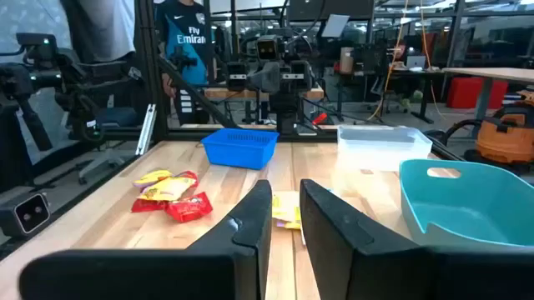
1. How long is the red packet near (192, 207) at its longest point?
2.5 inches
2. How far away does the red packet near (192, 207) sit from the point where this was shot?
16.6 inches
